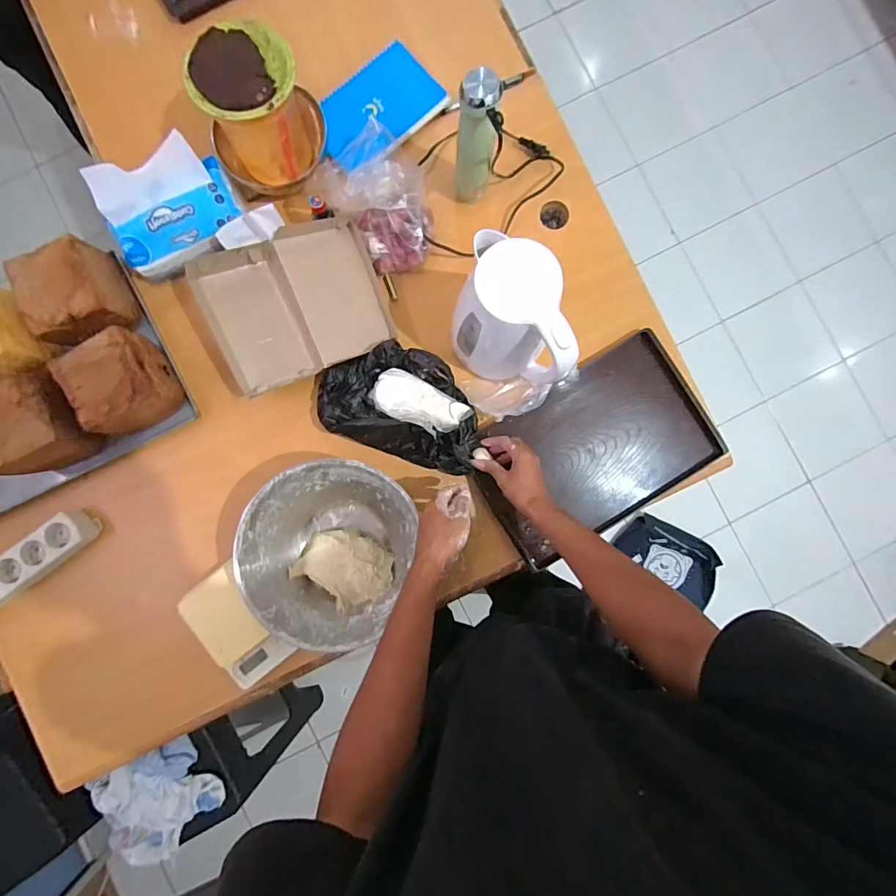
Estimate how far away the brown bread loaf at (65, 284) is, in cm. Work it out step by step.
Edge pixels: (49, 242), (91, 336)
True size ≈ 15.3 cm
Size in the image = √((91 − 49)² + (336 − 242)²) = 103 px
Focal length ≈ 450 px
Depth = focal length × true size ÷ size in the image = 450 × 15.3 ÷ 103 = 66.8 cm
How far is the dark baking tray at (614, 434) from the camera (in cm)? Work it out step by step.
Edge pixels: (492, 513), (688, 386)
True size ≈ 37.4 cm
Size in the image = √((688 − 492)² + (513 − 386)²) = 234 px
Depth = focal length × true size ÷ size in the image = 450 × 37.4 ÷ 234 = 71.9 cm
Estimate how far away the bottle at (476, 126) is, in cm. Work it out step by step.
Edge pixels: (483, 66), (469, 202)
True size ≈ 19.0 cm
Size in the image = √((483 − 469)² + (202 − 66)²) = 137 px
Depth = focal length × true size ÷ size in the image = 450 × 19.0 ÷ 137 = 62.4 cm
